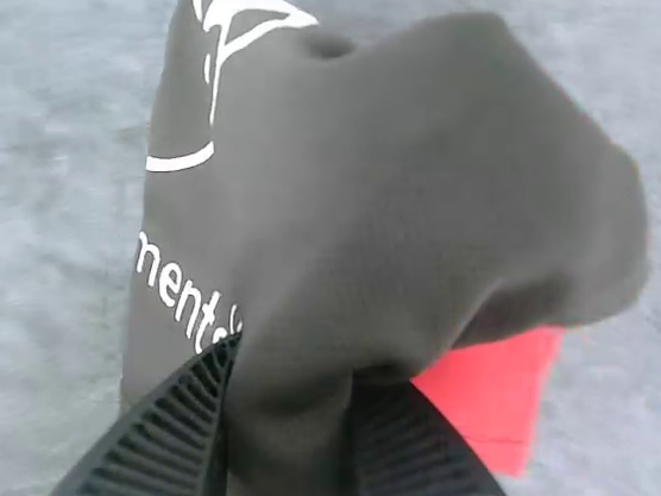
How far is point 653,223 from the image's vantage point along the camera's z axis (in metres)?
0.355

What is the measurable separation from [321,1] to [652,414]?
33.2 centimetres

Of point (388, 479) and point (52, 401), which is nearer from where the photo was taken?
point (388, 479)

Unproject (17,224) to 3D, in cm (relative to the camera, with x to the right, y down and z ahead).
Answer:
(-14.3, -1.1, 24.5)

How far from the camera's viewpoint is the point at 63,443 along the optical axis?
0.826 feet

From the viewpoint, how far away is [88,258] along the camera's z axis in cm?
25.4

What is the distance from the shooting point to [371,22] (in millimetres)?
293

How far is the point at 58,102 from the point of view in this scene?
0.249 metres

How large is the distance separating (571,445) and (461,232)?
0.996ft

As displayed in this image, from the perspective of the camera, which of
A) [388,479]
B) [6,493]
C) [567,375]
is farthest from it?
[567,375]

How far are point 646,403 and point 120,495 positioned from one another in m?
0.371

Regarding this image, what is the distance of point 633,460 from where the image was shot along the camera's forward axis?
1.152ft

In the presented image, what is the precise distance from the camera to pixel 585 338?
340mm

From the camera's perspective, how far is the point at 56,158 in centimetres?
25.0

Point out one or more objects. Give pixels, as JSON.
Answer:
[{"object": "red shirt", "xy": [489, 383]}]

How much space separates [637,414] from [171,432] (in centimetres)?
35.5

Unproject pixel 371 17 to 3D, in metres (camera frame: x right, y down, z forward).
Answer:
(0.022, -0.124, 0.293)

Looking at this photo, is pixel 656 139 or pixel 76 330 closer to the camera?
pixel 76 330
